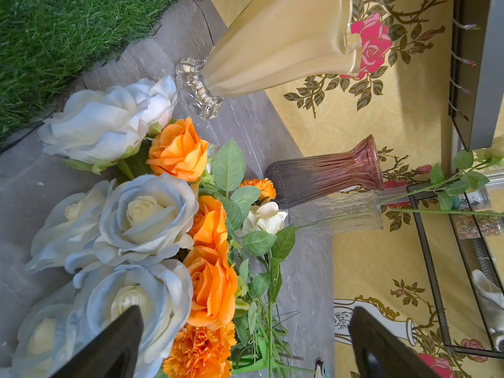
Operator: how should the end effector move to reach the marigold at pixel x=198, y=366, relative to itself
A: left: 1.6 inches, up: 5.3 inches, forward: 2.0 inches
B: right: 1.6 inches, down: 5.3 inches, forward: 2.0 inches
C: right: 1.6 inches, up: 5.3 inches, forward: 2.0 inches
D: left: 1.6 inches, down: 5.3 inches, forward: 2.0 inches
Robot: D: left: 1.6 inches, down: 5.3 inches, forward: 2.0 inches
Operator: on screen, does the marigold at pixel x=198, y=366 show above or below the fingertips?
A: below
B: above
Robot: A: below
